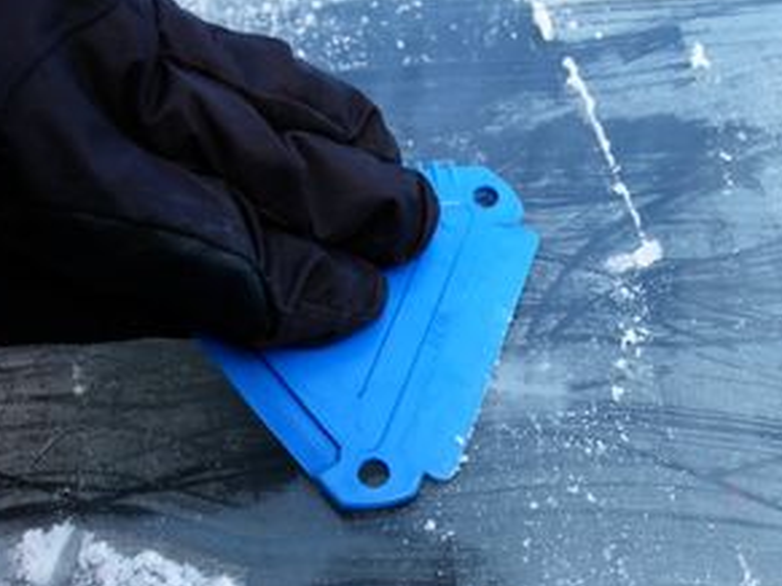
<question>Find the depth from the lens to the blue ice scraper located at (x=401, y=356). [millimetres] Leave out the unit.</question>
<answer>491</answer>
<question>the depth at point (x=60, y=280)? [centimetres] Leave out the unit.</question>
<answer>44.7</answer>
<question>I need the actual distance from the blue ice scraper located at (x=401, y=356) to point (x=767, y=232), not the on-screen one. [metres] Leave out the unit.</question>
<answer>0.134</answer>
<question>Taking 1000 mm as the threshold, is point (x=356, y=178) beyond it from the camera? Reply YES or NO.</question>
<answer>NO</answer>
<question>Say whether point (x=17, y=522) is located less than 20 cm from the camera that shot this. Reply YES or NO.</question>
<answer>NO</answer>
